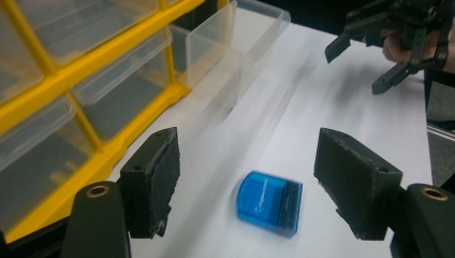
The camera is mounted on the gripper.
Starting from the middle of the photo, should the arm slide right or left to touch the yellow organizer near (x=50, y=111)? Answer: Left
If only the right half of the picture were kept, would the part of the yellow organizer near (x=50, y=111) be cropped out? Answer: Yes
